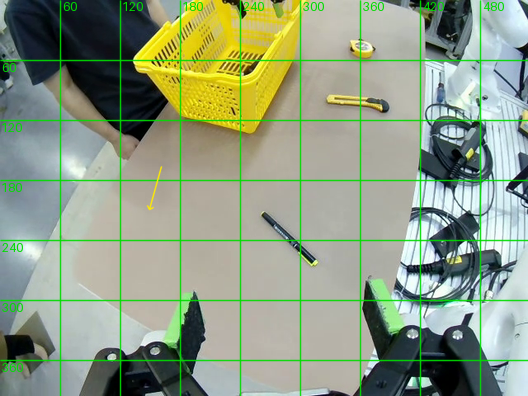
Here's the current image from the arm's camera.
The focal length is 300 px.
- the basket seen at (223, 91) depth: 0.49 meters
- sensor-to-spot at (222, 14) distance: 0.66 meters
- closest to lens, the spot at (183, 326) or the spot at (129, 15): the spot at (183, 326)
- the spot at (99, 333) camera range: 1.27 meters
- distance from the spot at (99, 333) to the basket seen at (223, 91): 1.41 meters
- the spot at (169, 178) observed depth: 0.59 meters
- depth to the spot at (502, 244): 0.61 meters
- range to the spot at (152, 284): 0.50 meters
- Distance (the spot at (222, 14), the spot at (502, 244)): 0.95 meters
